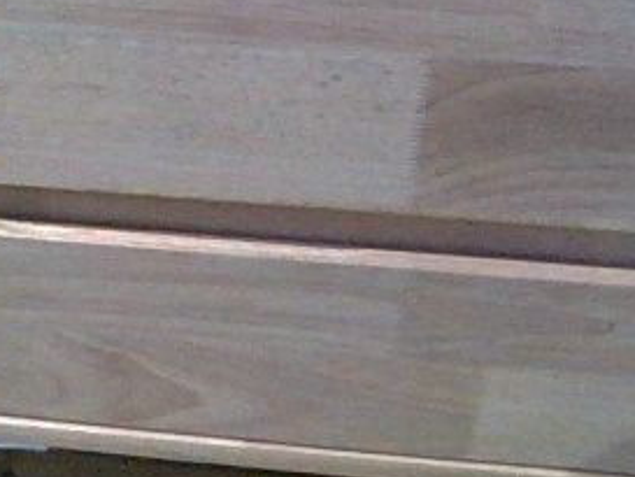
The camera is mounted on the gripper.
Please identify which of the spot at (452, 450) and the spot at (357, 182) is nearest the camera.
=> The spot at (357, 182).
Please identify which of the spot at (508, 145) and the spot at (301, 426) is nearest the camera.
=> The spot at (508, 145).
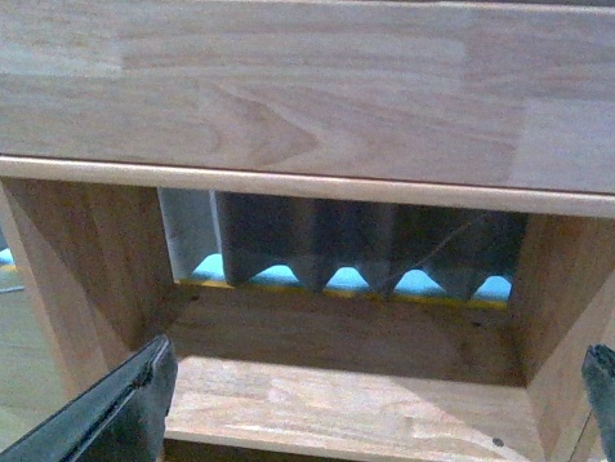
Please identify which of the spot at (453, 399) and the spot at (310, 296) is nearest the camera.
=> The spot at (453, 399).
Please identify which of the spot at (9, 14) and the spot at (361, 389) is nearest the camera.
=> The spot at (9, 14).
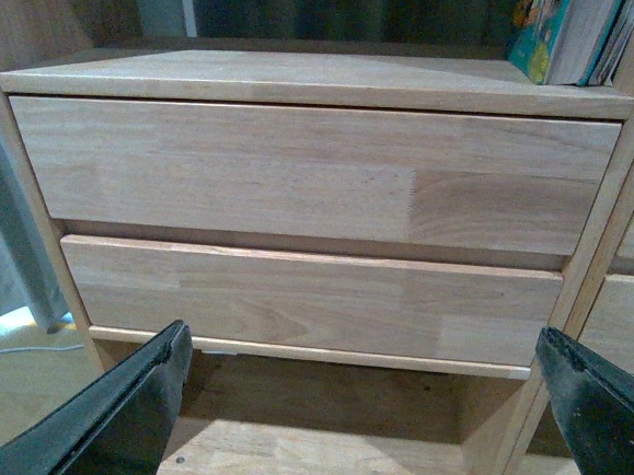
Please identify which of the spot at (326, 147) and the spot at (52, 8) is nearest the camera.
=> The spot at (326, 147).
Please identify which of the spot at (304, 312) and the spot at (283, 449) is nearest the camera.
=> The spot at (304, 312).
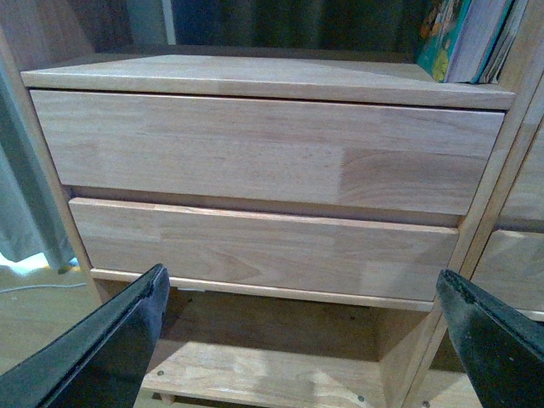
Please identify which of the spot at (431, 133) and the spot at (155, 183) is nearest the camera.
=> The spot at (431, 133).
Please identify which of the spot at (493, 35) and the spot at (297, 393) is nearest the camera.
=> The spot at (493, 35).
